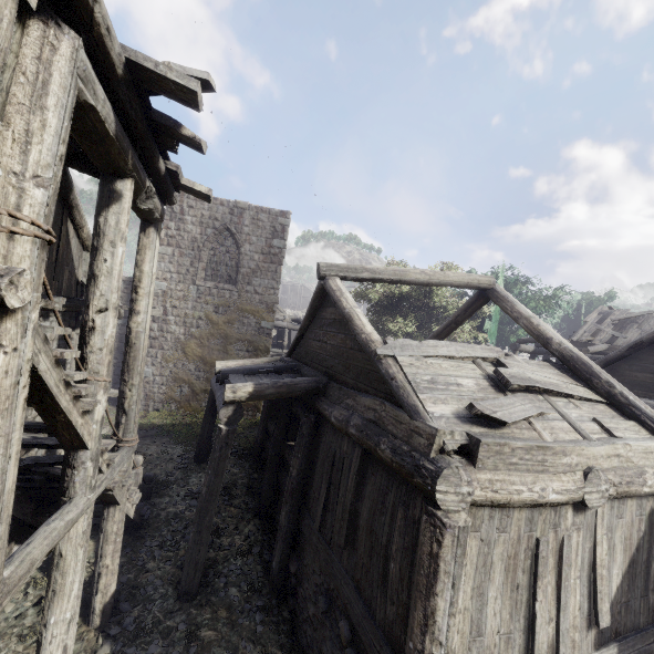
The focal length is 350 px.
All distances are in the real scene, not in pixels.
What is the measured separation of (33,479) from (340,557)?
5.89 m

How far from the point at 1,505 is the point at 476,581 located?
5178 mm

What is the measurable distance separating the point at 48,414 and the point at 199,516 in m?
4.85

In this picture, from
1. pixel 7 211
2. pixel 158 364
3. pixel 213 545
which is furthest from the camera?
pixel 158 364

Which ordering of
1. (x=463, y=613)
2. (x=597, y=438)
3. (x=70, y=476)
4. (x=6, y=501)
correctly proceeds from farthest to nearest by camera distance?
1. (x=597, y=438)
2. (x=70, y=476)
3. (x=463, y=613)
4. (x=6, y=501)

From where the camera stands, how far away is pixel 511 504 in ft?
15.4

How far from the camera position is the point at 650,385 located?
14.1 metres

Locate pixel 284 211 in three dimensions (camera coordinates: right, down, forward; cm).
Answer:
(-218, -598, 1810)

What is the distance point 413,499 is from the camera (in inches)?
189

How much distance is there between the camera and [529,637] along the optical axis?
4.84 m

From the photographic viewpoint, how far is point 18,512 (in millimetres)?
7356

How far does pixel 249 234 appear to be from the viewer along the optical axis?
58.3ft

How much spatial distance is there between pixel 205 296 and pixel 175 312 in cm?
160

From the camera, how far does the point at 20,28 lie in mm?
2822

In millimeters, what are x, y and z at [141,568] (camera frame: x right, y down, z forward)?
(-4361, 5632, 8484)

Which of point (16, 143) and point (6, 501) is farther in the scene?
point (6, 501)

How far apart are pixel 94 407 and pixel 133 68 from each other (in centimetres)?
424

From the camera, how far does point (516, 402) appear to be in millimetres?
5667

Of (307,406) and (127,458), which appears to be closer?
(127,458)

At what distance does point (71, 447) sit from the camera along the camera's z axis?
500 cm

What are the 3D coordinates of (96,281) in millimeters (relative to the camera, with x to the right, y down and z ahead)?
(-3309, -662, 5071)

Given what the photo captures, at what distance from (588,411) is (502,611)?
3632 mm
